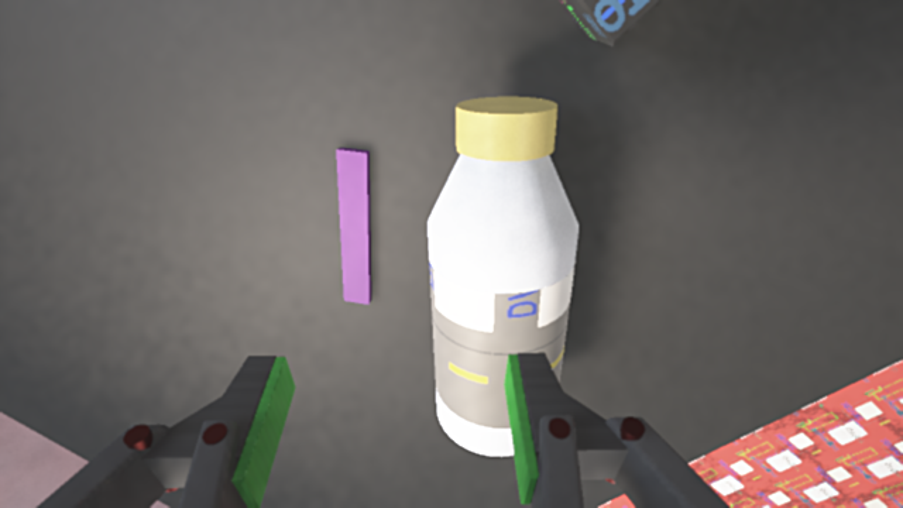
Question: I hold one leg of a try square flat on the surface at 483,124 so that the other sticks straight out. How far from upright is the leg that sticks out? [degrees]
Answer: approximately 22°

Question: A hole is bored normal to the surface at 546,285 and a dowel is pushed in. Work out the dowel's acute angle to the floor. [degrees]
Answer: approximately 52°

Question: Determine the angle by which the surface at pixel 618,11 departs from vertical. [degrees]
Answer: approximately 90°

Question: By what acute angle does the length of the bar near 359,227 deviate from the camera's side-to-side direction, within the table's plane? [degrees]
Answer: approximately 86°

